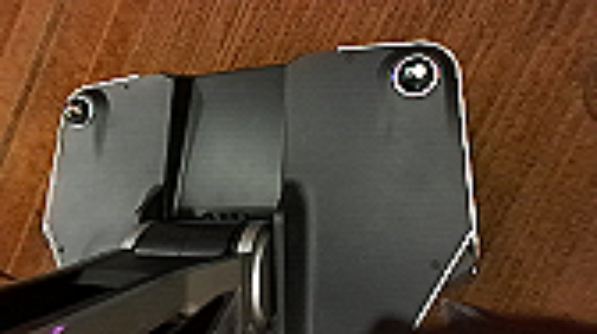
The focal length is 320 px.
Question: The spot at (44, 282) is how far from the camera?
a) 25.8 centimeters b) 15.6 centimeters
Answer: a

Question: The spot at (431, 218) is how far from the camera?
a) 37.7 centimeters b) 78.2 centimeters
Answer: a

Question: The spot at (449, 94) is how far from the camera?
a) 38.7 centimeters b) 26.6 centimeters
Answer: a

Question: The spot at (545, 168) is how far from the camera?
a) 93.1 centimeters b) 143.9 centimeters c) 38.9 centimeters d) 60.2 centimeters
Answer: d

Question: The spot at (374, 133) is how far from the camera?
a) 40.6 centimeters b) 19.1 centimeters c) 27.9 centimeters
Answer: a

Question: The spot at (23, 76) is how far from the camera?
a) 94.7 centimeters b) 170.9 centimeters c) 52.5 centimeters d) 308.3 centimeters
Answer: a

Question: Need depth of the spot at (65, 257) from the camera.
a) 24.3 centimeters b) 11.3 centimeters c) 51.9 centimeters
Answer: c

